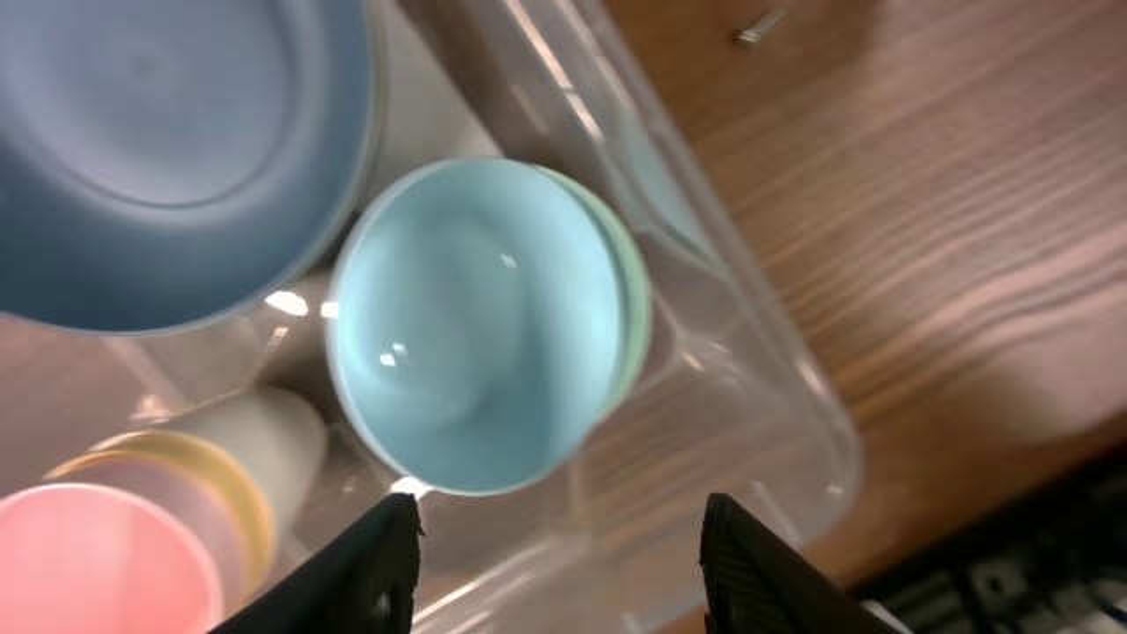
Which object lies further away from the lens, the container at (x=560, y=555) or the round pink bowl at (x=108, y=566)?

the container

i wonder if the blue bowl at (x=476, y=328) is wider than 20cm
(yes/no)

no

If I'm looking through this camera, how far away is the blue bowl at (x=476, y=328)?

23.4cm

